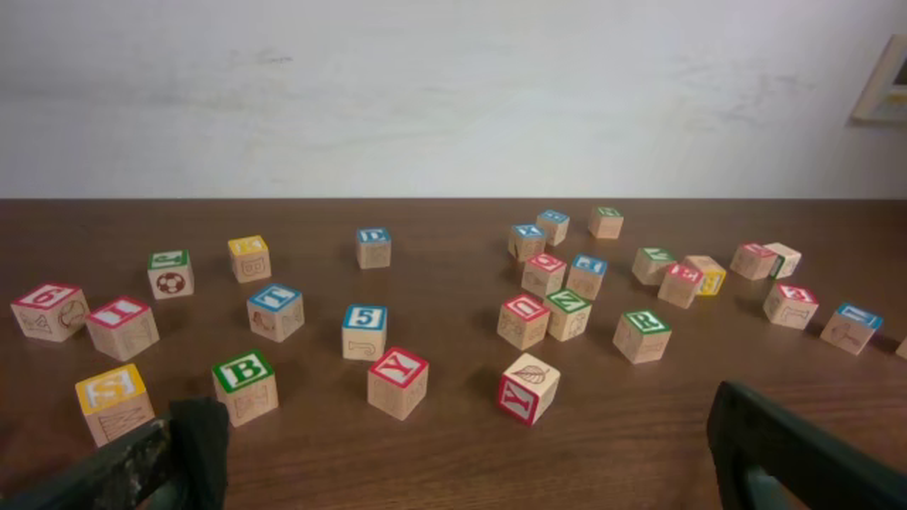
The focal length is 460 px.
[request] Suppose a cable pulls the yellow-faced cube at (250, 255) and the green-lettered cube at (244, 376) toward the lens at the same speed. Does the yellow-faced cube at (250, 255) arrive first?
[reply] No
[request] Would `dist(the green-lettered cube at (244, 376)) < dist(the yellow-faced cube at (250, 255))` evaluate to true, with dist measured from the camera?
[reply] Yes
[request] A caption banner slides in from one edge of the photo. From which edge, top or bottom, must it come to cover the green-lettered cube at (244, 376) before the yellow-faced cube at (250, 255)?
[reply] Bottom
